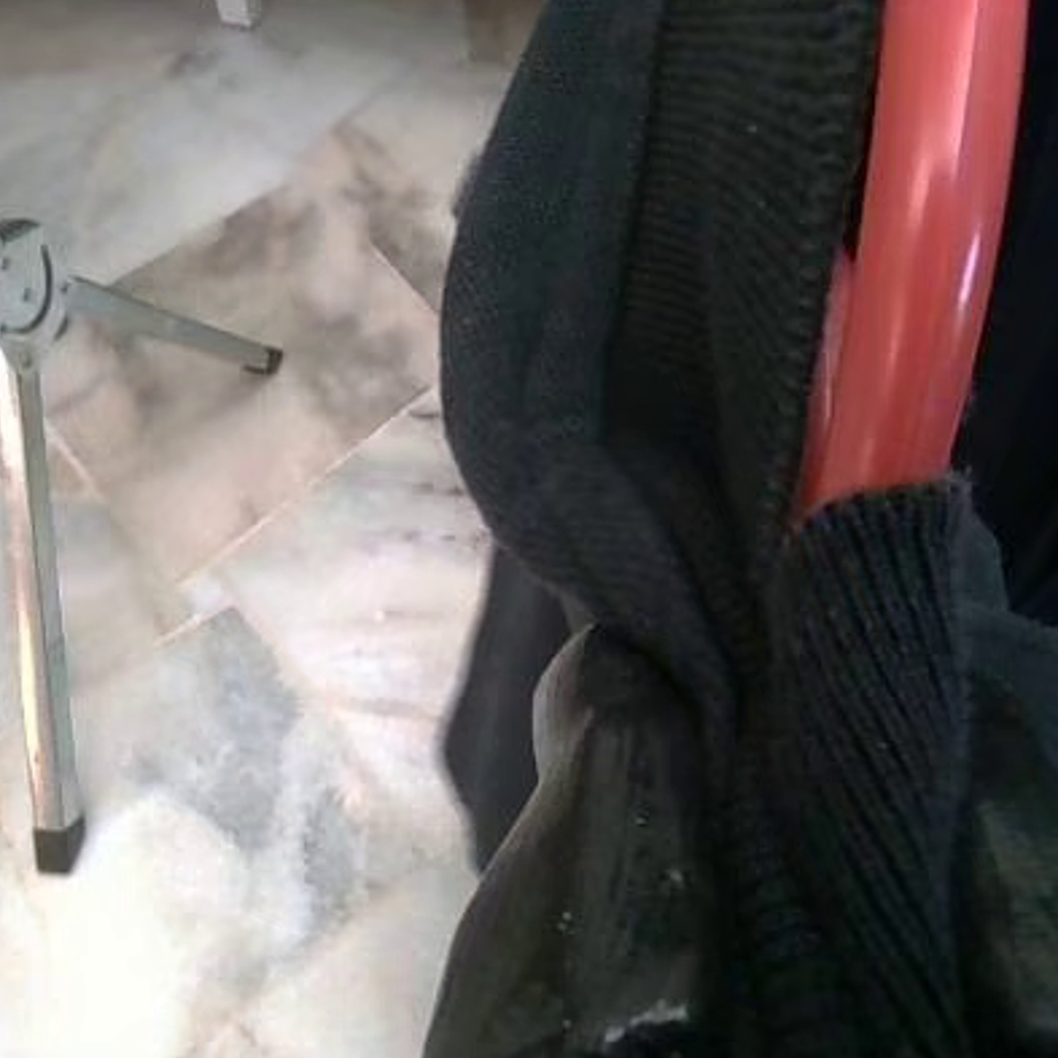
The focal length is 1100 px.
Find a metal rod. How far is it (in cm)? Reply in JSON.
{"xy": [9, 372], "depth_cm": 65.8}
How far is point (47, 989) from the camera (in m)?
0.710
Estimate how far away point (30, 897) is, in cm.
73.7
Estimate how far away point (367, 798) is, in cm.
79.3
